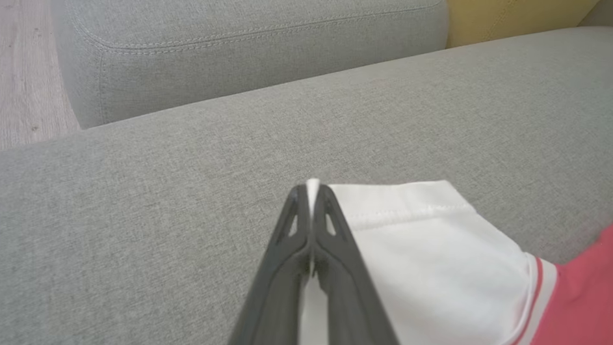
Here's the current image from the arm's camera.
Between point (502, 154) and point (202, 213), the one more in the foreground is point (202, 213).
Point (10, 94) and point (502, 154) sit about 905mm from each other.
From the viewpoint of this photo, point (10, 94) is 660mm away.
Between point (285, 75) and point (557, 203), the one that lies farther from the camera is point (285, 75).
